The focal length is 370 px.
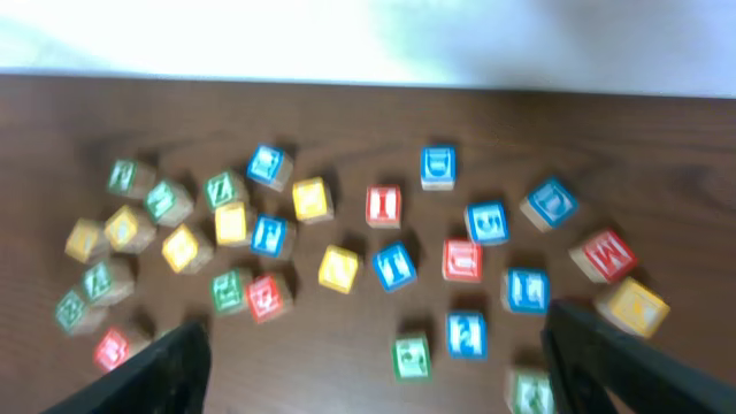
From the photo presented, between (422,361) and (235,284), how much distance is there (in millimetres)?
180

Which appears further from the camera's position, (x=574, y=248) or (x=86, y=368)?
(x=86, y=368)

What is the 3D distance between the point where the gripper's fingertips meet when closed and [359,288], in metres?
0.265

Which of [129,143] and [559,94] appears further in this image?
[129,143]

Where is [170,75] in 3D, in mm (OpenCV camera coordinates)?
(-231, -155, 443)

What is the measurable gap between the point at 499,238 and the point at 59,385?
18.37 inches

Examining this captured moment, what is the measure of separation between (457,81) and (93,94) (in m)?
0.439

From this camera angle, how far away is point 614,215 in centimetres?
33.3

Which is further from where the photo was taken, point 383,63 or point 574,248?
point 383,63

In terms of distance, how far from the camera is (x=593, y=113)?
1.163 feet

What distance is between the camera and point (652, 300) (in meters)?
0.286

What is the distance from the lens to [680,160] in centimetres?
33.3

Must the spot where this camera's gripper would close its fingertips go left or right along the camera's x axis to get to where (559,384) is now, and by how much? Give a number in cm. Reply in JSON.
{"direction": "right", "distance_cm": 4.6}

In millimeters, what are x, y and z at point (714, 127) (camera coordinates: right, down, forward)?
(317, -71, 335)

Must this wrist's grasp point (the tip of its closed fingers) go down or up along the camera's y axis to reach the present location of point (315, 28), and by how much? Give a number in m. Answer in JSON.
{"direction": "up", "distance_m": 0.187}

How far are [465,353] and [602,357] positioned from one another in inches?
9.76

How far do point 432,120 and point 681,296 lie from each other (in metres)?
0.265

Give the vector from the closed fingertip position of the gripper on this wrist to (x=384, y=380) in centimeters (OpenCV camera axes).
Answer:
(1.8, 12.3, 24.0)

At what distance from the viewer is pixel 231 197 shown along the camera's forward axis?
1.193 feet

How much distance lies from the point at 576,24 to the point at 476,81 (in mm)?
104

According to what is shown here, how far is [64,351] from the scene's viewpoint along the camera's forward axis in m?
0.393

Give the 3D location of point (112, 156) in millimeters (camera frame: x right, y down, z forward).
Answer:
(-297, -57, 435)

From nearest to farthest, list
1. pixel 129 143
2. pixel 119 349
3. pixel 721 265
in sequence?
pixel 721 265 → pixel 119 349 → pixel 129 143

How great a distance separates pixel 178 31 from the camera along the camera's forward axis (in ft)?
1.159

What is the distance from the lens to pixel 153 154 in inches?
16.78

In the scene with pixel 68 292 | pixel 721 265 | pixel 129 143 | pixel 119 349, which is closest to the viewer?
pixel 721 265

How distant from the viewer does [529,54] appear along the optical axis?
1.036 ft
